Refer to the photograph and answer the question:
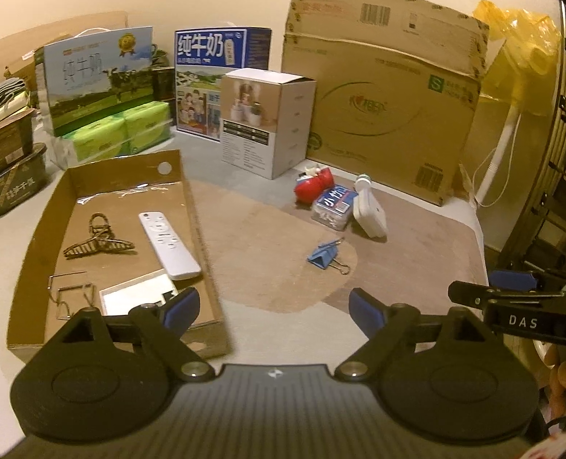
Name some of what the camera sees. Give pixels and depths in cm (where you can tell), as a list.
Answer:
- clear cotton-swab box (333, 210)
- wire clip (70, 297)
- blue binder clip (324, 257): 33.6 cm
- white product box (267, 119): 42.5 cm
- small white bottle (362, 182)
- white square container (371, 217): 36.2 cm

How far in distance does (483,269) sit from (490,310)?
12.02 inches

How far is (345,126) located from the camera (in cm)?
50.1

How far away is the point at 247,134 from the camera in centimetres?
46.2

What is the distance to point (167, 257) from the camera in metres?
0.29

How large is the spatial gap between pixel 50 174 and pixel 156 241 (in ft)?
1.37

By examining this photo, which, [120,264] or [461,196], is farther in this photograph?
[461,196]

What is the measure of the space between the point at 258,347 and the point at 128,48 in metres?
0.62

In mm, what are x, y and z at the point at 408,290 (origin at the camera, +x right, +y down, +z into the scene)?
(165, 80, 321)

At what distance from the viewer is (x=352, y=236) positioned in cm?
39.1

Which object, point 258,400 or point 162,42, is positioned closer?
point 258,400

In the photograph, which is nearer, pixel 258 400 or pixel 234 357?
pixel 258 400

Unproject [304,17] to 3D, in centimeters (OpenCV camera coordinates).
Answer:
(4.5, -41.7, 40.9)

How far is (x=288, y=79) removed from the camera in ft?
1.31

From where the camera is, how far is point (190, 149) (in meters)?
0.56

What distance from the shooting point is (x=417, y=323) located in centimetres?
8.2

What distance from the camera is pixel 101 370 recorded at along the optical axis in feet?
0.16

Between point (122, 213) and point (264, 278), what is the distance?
0.25 metres
